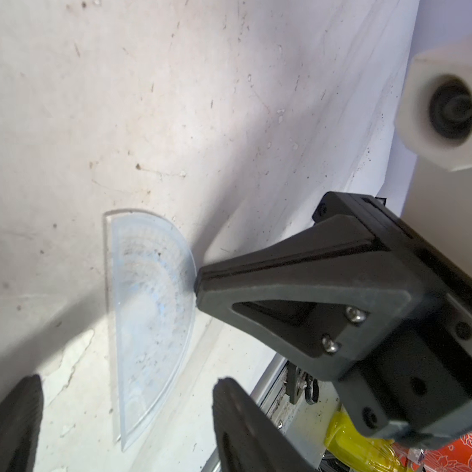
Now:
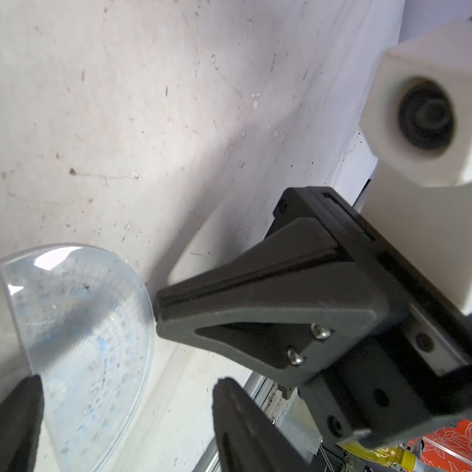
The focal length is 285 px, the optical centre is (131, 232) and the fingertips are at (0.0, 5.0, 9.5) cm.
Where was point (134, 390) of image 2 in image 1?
[175, 359]
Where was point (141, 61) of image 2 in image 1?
[194, 77]
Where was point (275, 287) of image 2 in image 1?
[311, 268]
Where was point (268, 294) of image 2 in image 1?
[305, 274]
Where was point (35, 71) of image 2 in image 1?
[120, 83]
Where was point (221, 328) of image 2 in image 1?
[255, 311]
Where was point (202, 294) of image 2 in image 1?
[241, 271]
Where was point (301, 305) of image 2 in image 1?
[336, 283]
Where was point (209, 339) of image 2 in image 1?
[245, 317]
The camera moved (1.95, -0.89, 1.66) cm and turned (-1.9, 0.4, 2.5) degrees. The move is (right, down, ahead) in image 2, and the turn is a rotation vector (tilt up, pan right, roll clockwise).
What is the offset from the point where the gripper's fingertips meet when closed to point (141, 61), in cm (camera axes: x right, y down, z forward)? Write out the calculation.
Match in image 1: (194, 77)
Lens distortion: small
With the camera's turn undone = (194, 77) rotated by (1.9, -0.4, -2.5) degrees = (186, 62)
Disparity in x = 186 − 141 = 45 px
Pixels from centre = 186 − 131 = 55 px
Depth = (focal length × move right − pixels from centre × move ahead) / disparity = (285 × 1.95 − 55 × 1.66) / 45 = (555.75 − 91.3) / 45 = 464.45 / 45 = 10.3 cm
Right of the camera ≈ 0.4 cm
Down from the camera ≈ -5.8 cm
From the fingertips = (right, down, depth) − fingertips = (0.4, -5.8, 10.3) − (0.0, 5.0, 9.5) = (0.4, -10.8, 0.8) cm
If I closed now, would that point be between the fingertips? no
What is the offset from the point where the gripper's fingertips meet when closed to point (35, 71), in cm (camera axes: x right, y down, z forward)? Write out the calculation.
Match in image 1: (120, 83)
Lens distortion: small
With the camera's turn undone = (120, 83) rotated by (1.9, -0.4, -2.5) degrees = (111, 71)
Disparity in x = 111 − 35 = 76 px
Pixels from centre = 111 − 131 = -20 px
Depth = (focal length × move right − pixels from centre × move ahead) / disparity = (285 × 1.95 − (-20) × 1.66) / 76 = (555.75 − (-33.2)) / 76 = 588.95 / 76 = 7.7 cm
Right of the camera ≈ -2.6 cm
Down from the camera ≈ -4.1 cm
From the fingertips = (right, down, depth) − fingertips = (-2.6, -4.1, 7.7) − (0.0, 5.0, 9.5) = (-2.6, -9.1, -1.8) cm
If I closed now, would that point be between the fingertips? no
